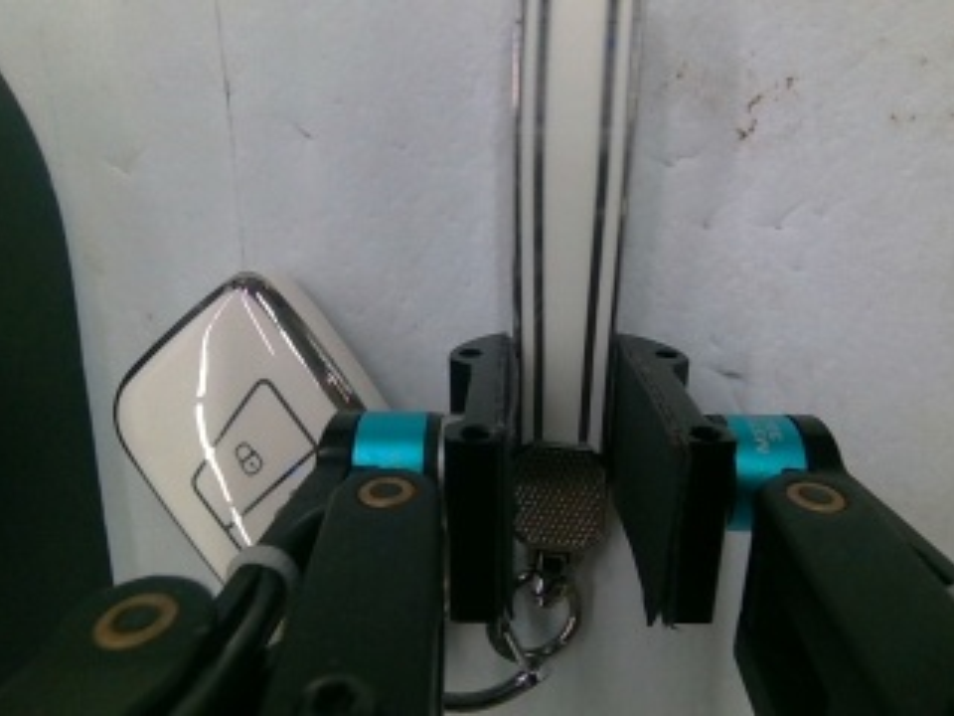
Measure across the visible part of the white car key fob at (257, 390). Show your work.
Actual size ~ 4.0 cm
Opposite edges: (157, 491), (326, 322)
Apparent size = sqrt((326 - 157)**2 + (491 - 322)**2) = 239 px
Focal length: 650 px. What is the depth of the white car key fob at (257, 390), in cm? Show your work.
Depth = focal length * actual size / apparent size = 650 * 4.0 / 239 = 10.9 cm
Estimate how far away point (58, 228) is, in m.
0.124
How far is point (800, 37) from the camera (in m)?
0.099
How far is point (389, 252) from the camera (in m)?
0.114
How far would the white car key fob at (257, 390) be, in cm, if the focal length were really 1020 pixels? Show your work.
Depth = focal length * actual size / apparent size = 1020 * 4.0 / 239 = 17.1 cm
